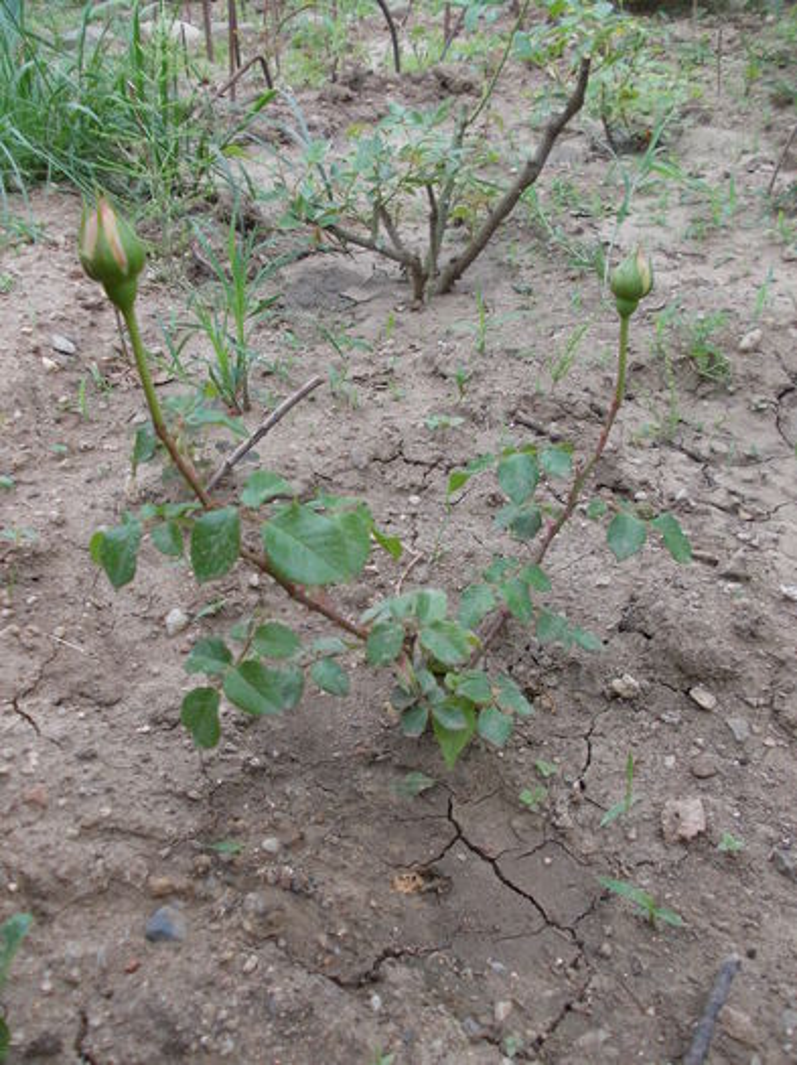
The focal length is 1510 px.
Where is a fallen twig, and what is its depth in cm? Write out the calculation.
Position in the image: (262, 431)
Endpoints: (205, 489), (317, 376)
Size in the image = √((317 - 205)² + (489 - 376)²) = 159 px
Actual size ≈ 8.1 cm
Depth = focal length × actual size / size in the image = 1510 × 8.1 / 159 = 76.9 cm
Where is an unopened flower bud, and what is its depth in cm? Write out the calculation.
Position in the image: (110, 254)
Endpoints: (96, 207), (128, 309)
Size in the image = √((128 - 96)² + (309 - 207)²) = 107 px
Actual size ≈ 4.1 cm
Depth = focal length × actual size / size in the image = 1510 × 4.1 / 107 = 57.9 cm
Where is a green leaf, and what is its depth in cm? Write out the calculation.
Position in the image: (317, 544)
Endpoints: (264, 540), (368, 550)
Size in the image = √((368 - 264)² + (550 - 540)²) = 104 px
Actual size ≈ 4.2 cm
Depth = focal length × actual size / size in the image = 1510 × 4.2 / 104 = 61.0 cm
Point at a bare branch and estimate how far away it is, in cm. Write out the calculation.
Position in the image: (518, 185)
Endpoints: (441, 293), (589, 59)
Size in the image = √((589 - 441)² + (293 - 59)²) = 277 px
Actual size ≈ 19.5 cm
Depth = focal length × actual size / size in the image = 1510 × 19.5 / 277 = 106.3 cm
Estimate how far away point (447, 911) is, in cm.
71.5
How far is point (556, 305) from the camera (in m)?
1.121
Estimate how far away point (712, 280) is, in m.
1.153
